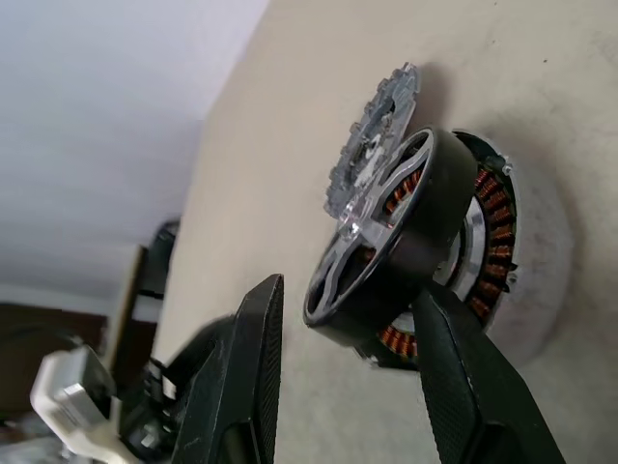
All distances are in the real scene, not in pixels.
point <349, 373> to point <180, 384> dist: 13.0 centimeters
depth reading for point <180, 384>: 26.6 centimeters
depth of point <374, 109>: 23.2 centimeters
